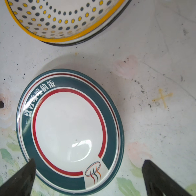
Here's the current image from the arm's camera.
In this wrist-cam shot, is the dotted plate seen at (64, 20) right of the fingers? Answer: no
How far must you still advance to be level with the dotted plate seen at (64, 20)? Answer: Around 5.1 in forward.
